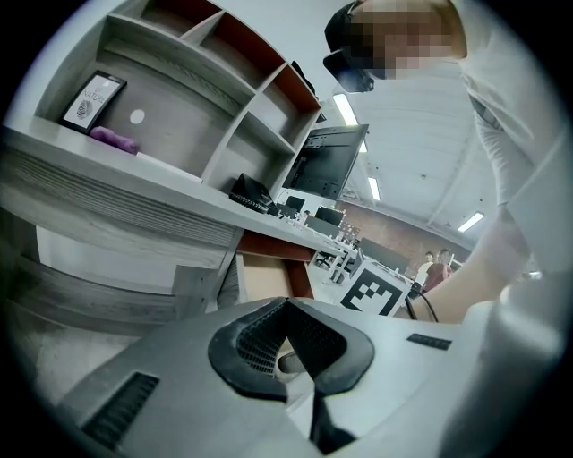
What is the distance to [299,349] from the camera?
0.08 meters

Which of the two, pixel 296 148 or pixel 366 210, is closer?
pixel 296 148

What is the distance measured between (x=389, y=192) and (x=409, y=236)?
1660 millimetres

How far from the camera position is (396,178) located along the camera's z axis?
264.9 centimetres

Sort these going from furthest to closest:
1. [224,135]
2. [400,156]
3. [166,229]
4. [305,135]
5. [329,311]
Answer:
1. [400,156]
2. [305,135]
3. [224,135]
4. [166,229]
5. [329,311]

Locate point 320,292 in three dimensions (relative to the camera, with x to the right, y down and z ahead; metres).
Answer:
(0.532, 0.956, 1.848)

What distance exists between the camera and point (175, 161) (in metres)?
0.36

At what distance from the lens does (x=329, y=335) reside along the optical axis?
2.46 inches

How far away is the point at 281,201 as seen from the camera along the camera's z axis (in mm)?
3958

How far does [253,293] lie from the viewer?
0.24 m

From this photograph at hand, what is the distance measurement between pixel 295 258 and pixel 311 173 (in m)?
0.95

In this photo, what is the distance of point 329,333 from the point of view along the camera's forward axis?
2.46 inches

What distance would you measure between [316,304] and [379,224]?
5303 millimetres

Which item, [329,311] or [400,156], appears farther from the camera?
[400,156]

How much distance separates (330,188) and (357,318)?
95.2cm

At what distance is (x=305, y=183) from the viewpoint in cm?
106.5

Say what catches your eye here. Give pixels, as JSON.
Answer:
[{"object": "grey desk", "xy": [135, 193]}]

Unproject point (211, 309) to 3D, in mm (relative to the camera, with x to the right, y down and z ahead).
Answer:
(-119, 134, 186)
